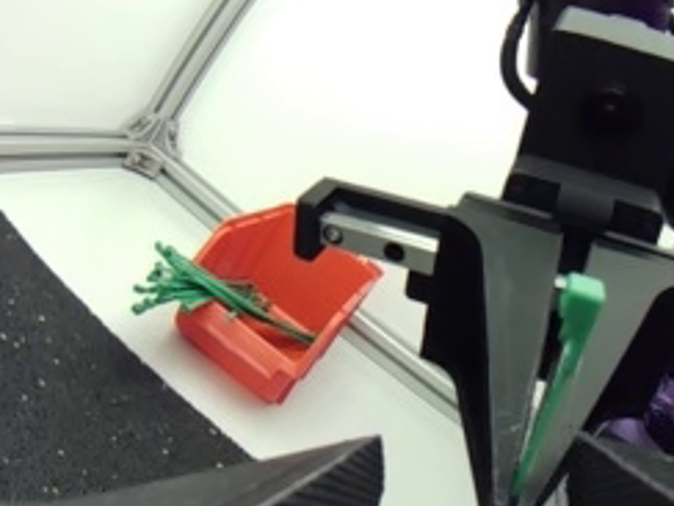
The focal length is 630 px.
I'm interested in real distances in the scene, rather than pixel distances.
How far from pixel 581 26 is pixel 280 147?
2.429 ft

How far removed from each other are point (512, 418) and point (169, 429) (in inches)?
15.97

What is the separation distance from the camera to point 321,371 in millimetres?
725

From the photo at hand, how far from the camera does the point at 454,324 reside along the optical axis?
0.535 feet

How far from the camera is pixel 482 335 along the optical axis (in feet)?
0.442

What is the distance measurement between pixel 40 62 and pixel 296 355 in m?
0.456

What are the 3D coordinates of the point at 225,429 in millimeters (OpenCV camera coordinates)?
(-102, 151, 529)

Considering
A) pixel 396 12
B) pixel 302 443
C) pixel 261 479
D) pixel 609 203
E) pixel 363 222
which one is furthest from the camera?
pixel 396 12

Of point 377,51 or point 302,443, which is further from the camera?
point 377,51

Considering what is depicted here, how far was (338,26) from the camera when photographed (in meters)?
0.829

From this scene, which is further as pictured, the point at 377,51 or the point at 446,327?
the point at 377,51

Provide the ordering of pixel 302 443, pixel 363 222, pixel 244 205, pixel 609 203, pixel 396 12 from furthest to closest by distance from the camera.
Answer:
pixel 244 205 → pixel 396 12 → pixel 302 443 → pixel 363 222 → pixel 609 203

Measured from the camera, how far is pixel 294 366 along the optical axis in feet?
1.802

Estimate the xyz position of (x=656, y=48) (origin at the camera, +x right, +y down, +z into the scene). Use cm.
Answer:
(8.5, -5.8, 15.0)

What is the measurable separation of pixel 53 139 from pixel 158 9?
0.713 feet

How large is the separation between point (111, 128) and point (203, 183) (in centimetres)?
16.0

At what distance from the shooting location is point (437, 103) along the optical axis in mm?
801

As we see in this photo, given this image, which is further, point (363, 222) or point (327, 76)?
point (327, 76)

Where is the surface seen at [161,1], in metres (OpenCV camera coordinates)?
(-0.245, -0.328, 0.766)

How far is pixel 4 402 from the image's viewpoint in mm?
381

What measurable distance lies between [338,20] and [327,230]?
709 millimetres

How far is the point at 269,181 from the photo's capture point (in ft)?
2.919

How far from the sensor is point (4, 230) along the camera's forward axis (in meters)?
0.540
